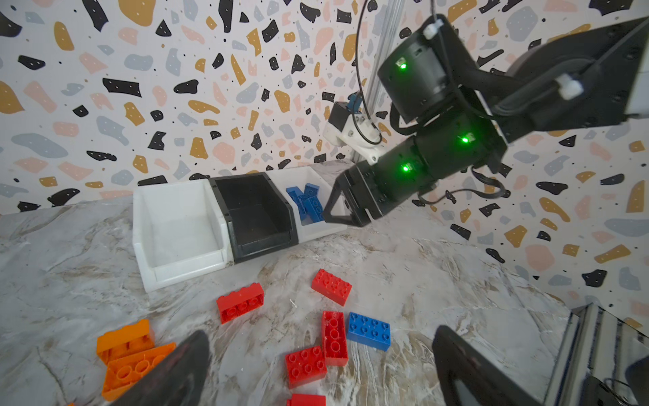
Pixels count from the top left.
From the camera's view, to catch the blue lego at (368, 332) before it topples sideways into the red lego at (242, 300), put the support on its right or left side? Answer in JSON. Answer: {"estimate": "left"}
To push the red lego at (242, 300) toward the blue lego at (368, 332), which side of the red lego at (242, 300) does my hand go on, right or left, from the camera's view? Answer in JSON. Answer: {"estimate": "left"}
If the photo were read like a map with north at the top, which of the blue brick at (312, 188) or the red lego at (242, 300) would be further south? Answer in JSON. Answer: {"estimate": "the red lego"}
